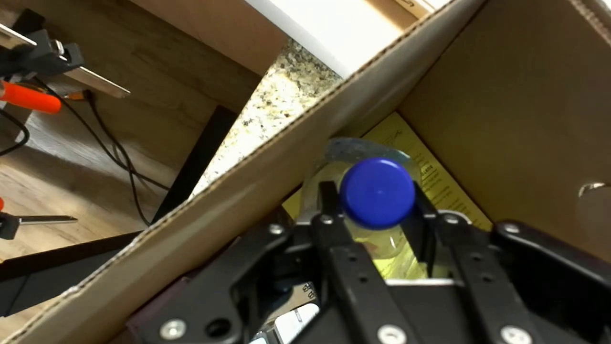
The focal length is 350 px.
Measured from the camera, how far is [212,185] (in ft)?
0.37

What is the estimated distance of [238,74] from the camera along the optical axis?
4.059ft

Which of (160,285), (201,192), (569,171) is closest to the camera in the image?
(201,192)

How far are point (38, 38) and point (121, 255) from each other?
0.30 m

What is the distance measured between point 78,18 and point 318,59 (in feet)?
4.32

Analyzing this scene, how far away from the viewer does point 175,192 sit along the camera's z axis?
44.91 inches

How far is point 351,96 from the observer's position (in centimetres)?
13.4

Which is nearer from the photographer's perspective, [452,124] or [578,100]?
[578,100]

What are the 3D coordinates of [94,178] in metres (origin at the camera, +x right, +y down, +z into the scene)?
(-0.745, 0.022, 1.223)

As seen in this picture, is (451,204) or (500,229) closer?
(500,229)

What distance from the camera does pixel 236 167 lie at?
114 mm

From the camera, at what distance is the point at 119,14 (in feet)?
4.21

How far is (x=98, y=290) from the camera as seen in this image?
130 mm

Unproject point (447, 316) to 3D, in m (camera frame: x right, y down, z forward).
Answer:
(0.034, 0.035, 0.086)

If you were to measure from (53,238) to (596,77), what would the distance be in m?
1.48

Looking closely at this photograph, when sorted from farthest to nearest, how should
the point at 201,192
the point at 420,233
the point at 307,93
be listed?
the point at 307,93 → the point at 420,233 → the point at 201,192

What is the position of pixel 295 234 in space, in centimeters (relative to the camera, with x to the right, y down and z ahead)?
(-0.4, 2.2, 12.4)

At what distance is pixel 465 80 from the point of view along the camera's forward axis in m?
0.20

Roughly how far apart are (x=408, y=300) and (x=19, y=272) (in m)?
0.69

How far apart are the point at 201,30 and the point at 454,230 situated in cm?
111.4

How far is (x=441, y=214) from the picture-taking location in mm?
134

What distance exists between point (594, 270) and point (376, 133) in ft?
0.75

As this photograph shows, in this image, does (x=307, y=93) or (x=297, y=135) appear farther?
(x=307, y=93)
